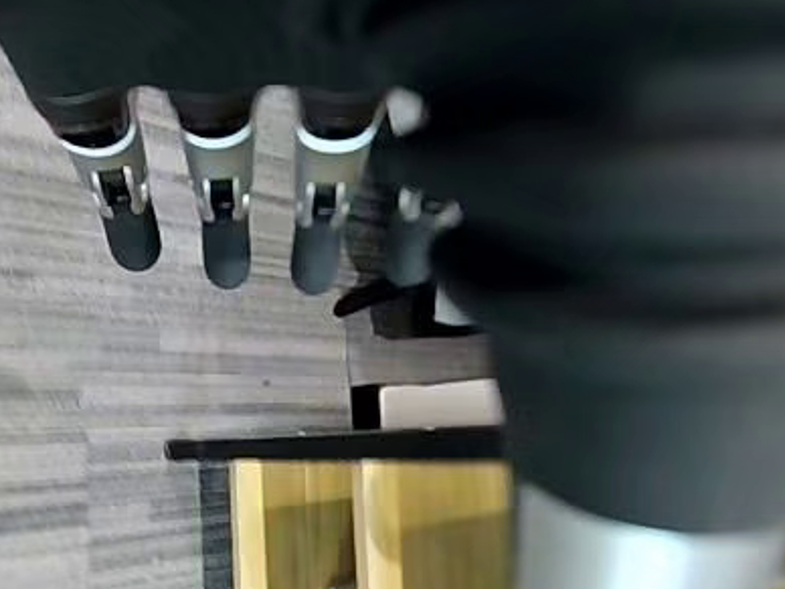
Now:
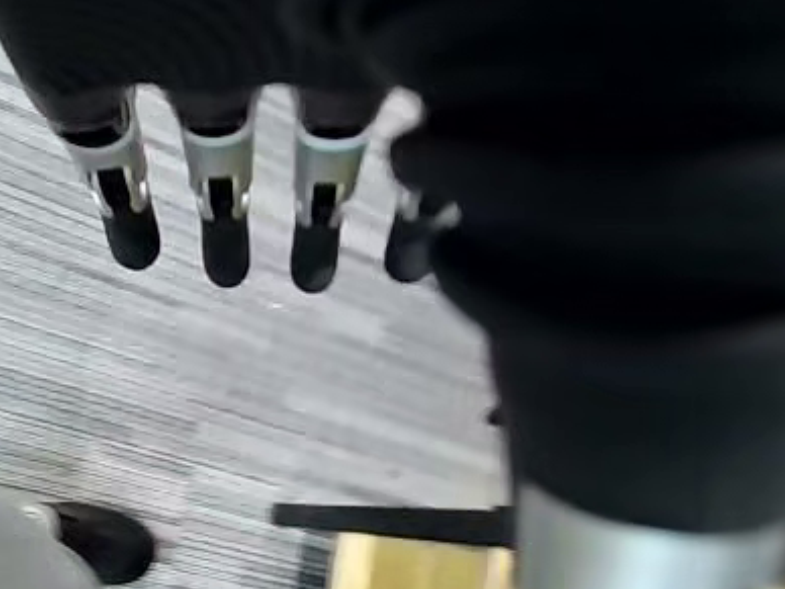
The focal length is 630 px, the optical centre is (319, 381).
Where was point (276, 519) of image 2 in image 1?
[170, 455]
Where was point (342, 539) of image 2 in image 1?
[234, 462]
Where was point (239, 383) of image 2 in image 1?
[108, 342]
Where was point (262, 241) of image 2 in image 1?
hidden
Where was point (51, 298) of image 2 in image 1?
out of view
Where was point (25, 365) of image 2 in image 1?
out of view
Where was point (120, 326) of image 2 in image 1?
out of view
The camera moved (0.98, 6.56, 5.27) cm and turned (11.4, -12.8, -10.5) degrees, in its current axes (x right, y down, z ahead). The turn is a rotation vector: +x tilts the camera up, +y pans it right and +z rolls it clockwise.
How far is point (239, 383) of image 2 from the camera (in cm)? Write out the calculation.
In image 1: (108, 342)
Lens distortion: small
Without the rotation = (108, 342) rotated by (-11.4, 12.8, 10.5) degrees = (254, 443)
Disparity in y = 443 - 383 = 60 px
Pixels from centre = 443 - 381 = 62 px
Depth = (focal length * move down - pixels from centre * move ahead) / disparity = (630 * 6.56 - 62 * 5.27) / 60 = (4132.8 - 326.74) / 60 = 3806.06 / 60 = 63.4 cm
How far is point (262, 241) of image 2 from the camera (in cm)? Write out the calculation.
In image 1: hidden, so can't triangulate
Depth by eye: about 66.9 cm
